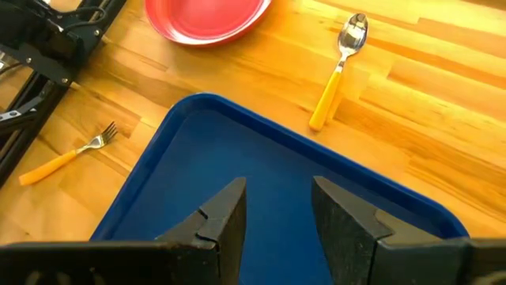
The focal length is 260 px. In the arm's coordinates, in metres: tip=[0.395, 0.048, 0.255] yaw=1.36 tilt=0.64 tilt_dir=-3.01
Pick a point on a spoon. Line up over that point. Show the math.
Spoon: pixel (353, 32)
Spot straight below the gripper: (311, 200)
Error right in the picture ≈ 0.075 m
Error up in the picture ≈ 0.247 m
Picture right, in the arm's axes = (cos(yaw), sin(yaw)) = (cos(1.36), sin(1.36)) = (0.209, 0.978)
Picture up, in the arm's axes = (-sin(yaw), cos(yaw)) = (-0.978, 0.209)
Move = error right * picture right + error up * picture up = 0.075 * (0.209, 0.978) + 0.247 * (-0.978, 0.209) = (-0.226, 0.125) m
Target = tip + move = (0.395, 0.048) + (-0.226, 0.125) = (0.169, 0.173) m
Distance to move = sqrt((-0.226)^2 + 0.125^2) = 0.258 m
Lined up already (within 0.02 m)? 0.258 >= 0.02, so no
